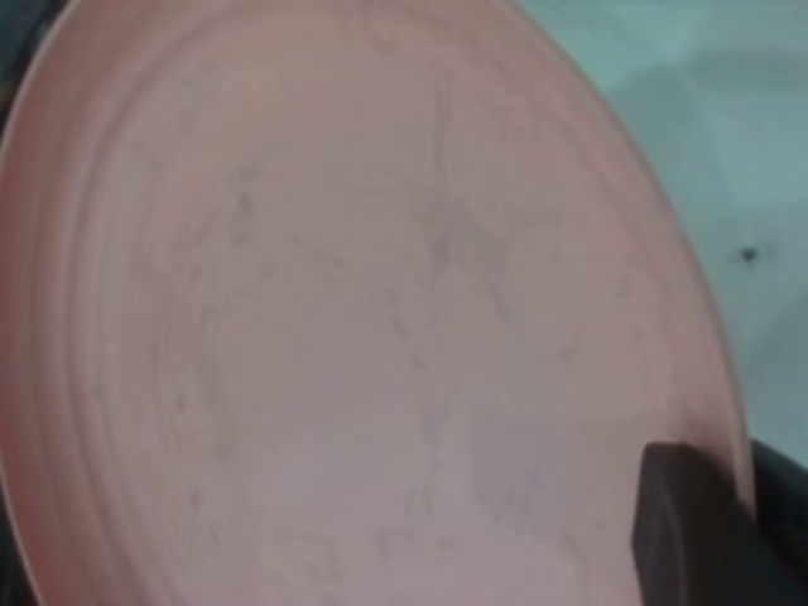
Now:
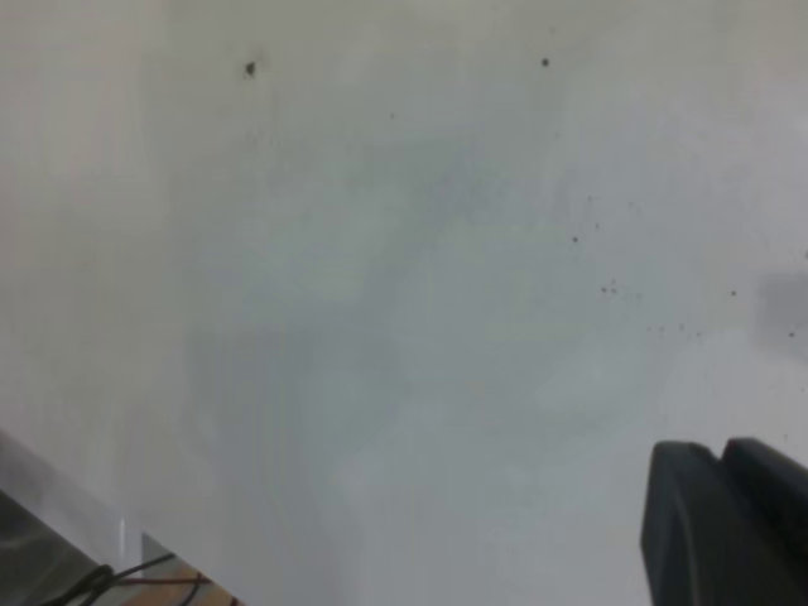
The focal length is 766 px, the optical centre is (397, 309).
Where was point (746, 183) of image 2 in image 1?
out of view
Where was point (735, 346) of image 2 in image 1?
out of view
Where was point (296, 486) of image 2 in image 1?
out of view
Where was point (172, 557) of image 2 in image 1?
out of view
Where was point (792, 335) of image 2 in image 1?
out of view
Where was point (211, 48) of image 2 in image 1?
[703, 216]
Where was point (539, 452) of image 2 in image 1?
out of view
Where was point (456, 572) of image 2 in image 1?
out of view
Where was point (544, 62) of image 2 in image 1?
out of view
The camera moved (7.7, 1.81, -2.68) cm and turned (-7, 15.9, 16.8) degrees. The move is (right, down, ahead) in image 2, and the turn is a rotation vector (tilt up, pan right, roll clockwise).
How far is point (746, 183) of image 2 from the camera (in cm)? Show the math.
Match in image 1: out of view, so can't triangulate
Estimated depth ~ 18.9 cm
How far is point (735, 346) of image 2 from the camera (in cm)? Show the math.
Match in image 1: out of view, so can't triangulate
Estimated depth ~ 20.0 cm
